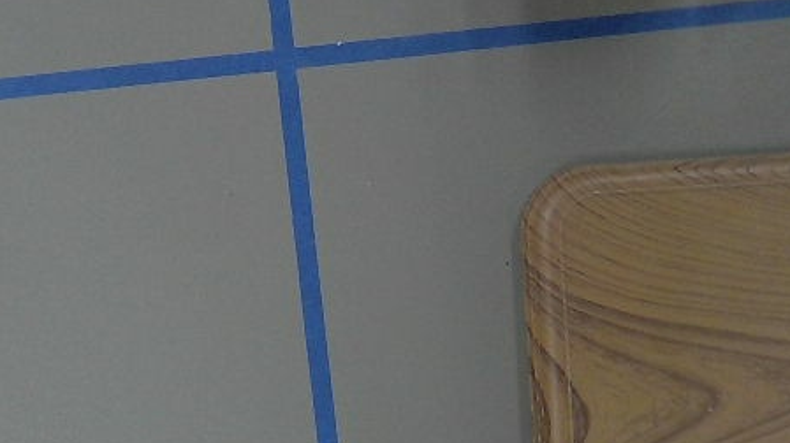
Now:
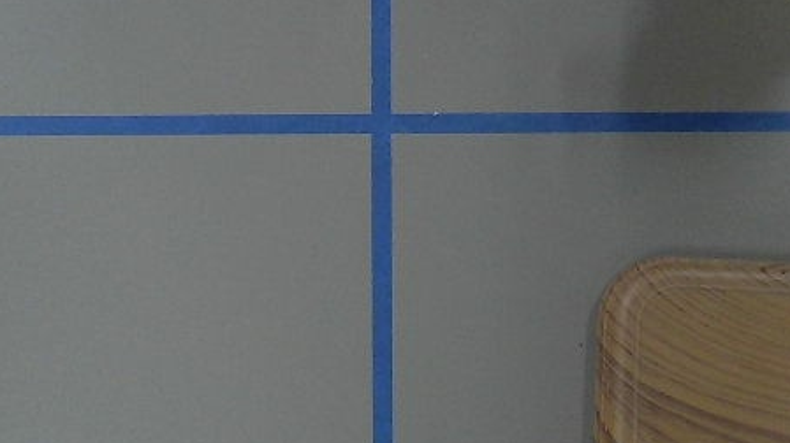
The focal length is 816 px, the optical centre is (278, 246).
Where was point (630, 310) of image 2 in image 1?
[551, 223]
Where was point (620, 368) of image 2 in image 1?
[546, 281]
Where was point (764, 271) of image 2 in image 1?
[677, 169]
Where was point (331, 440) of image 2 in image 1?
[269, 389]
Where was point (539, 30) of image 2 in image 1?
out of view
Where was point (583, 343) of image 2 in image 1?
[509, 261]
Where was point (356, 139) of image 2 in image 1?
[261, 78]
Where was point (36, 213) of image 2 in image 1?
out of view
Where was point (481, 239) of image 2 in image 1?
[398, 169]
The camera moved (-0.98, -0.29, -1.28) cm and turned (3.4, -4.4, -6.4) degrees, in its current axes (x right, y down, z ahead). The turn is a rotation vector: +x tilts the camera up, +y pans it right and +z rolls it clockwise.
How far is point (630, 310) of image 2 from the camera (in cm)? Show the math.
Match in image 1: (551, 223)
Lens distortion: small
Without the rotation = (551, 223) rotated by (-3.4, 4.4, 6.4) degrees = (621, 306)
Shift in x = 621 − 630 = -9 px, too small to triangulate
Depth by eye ≈ 38.8 cm
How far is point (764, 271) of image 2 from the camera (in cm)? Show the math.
Match in image 1: (677, 169)
Lens distortion: small
Without the rotation = (677, 169) rotated by (-3.4, 4.4, 6.4) degrees = (760, 266)
Shift in y = 266 − 271 = -5 px, too small to triangulate
Depth by eye ≈ 38.6 cm
